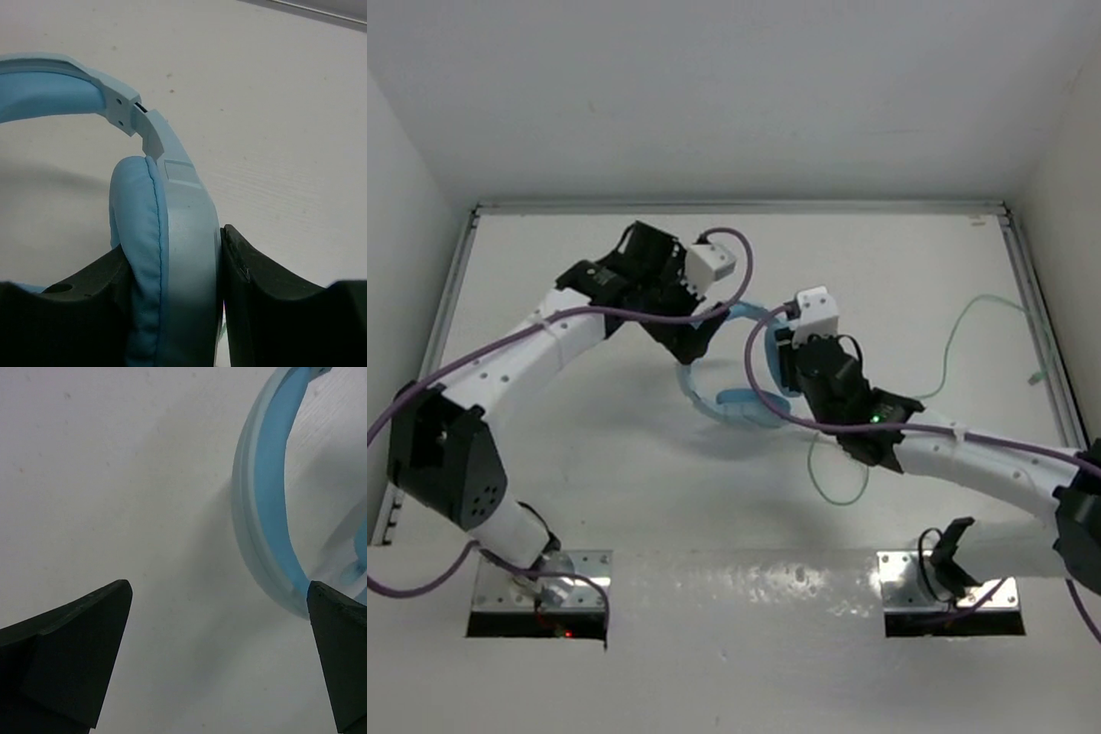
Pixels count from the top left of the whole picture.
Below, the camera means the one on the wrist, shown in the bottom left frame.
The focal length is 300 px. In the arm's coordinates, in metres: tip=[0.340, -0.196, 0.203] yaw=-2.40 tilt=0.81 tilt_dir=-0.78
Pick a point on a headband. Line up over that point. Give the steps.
Headband: at (261, 504)
Where the gripper would land: (232, 553)
Error right in the picture ≈ 0.024 m
Error up in the picture ≈ 0.040 m
Picture right, in the arm's axes = (cos(yaw), sin(yaw)) = (cos(-2.40), sin(-2.40)) = (-0.737, -0.675)
Picture up, in the arm's axes = (-sin(yaw), cos(yaw)) = (0.675, -0.737)
Move = error right * picture right + error up * picture up = 0.024 * (-0.737, -0.675) + 0.040 * (0.675, -0.737) = (0.009, -0.046) m
Goal = tip + move = (0.340, -0.196) + (0.009, -0.046) = (0.349, -0.242) m
Distance to move = sqrt(0.009^2 + (-0.046)^2) = 0.047 m
Lined up before the move (within 0.02 m)? 0.047 >= 0.02, so no
